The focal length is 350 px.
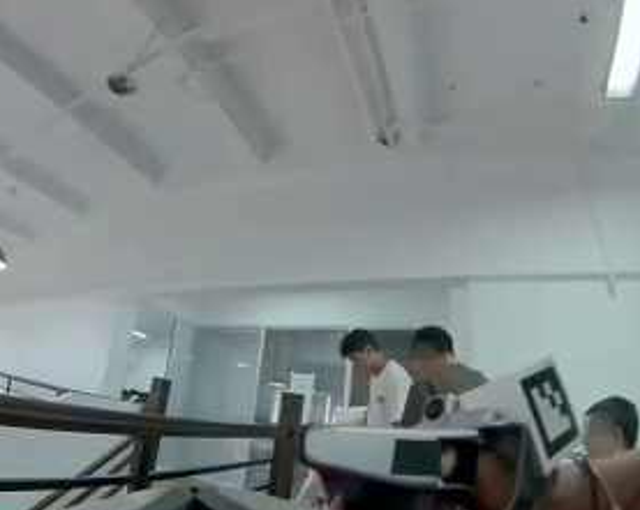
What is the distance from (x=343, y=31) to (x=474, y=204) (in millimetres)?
1691

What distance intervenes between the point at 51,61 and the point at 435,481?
4.109 m

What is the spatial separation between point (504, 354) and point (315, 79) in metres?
2.631

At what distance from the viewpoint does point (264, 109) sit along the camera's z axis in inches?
132.96

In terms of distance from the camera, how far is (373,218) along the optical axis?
10.735ft

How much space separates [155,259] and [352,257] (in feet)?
7.403

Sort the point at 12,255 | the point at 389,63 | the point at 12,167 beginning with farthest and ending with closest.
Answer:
the point at 12,255 > the point at 12,167 > the point at 389,63

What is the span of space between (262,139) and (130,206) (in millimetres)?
2171

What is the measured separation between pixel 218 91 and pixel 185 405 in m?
4.605

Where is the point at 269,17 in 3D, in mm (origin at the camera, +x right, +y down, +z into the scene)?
(-263, -1812, 2472)

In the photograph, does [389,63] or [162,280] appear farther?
[162,280]

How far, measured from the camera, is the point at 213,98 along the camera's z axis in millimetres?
2912

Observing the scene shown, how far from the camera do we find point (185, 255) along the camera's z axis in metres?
3.677

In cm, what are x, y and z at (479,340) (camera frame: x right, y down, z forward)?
(118.8, 58.3, 259.2)

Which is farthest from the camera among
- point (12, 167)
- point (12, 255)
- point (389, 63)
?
point (12, 255)

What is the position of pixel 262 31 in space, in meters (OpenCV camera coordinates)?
(-0.345, -1.809, 2.635)

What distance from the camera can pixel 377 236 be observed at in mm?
3174

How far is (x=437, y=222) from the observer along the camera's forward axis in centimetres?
308.6

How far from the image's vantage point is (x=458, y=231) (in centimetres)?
300.0

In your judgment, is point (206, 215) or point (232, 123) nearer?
point (232, 123)

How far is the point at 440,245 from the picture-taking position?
117.40 inches

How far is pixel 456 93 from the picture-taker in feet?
9.957

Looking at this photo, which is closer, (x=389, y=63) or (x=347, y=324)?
(x=389, y=63)
